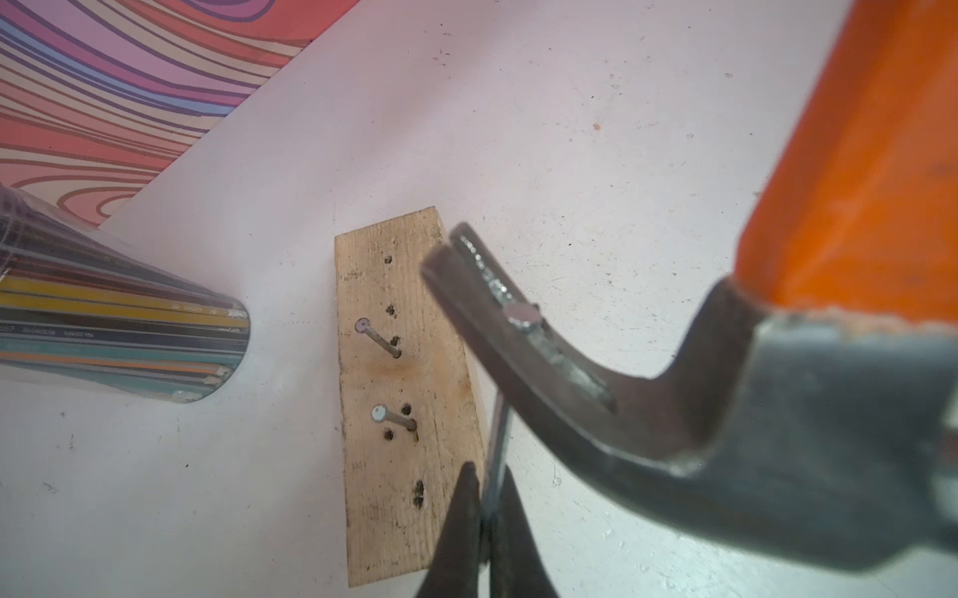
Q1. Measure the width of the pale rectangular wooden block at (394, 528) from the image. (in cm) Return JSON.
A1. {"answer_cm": 8.0}

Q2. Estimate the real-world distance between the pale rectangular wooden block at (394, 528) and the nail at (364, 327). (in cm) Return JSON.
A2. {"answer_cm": 9.8}

